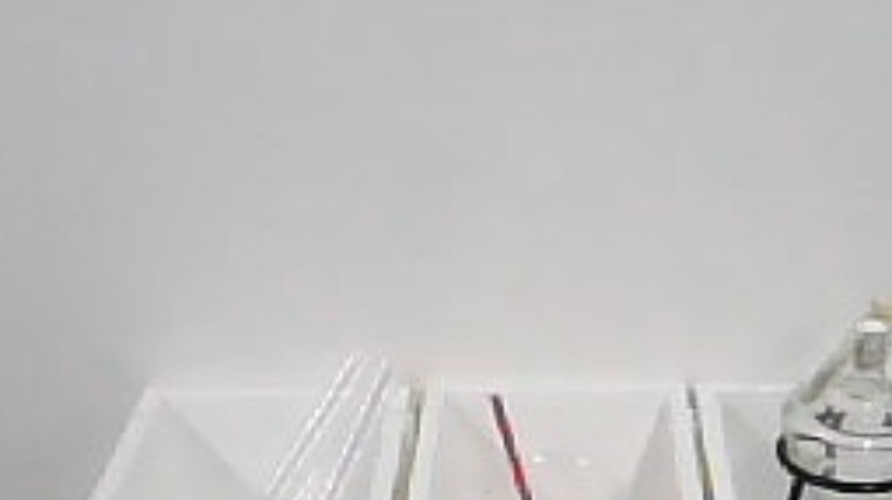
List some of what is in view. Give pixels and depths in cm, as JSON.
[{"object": "round glass flask", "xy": [855, 438], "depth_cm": 92.6}, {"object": "black tripod stand", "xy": [799, 487], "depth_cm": 101.7}]
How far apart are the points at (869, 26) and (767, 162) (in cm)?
9.2
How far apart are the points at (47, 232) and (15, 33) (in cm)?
11.0
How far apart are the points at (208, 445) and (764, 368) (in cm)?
32.8
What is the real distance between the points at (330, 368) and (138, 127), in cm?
17.3
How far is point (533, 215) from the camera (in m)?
0.974
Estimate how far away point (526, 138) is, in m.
0.956
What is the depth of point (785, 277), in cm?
99.2
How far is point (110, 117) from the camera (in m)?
0.940
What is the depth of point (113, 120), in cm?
94.0
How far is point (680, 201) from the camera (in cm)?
96.9
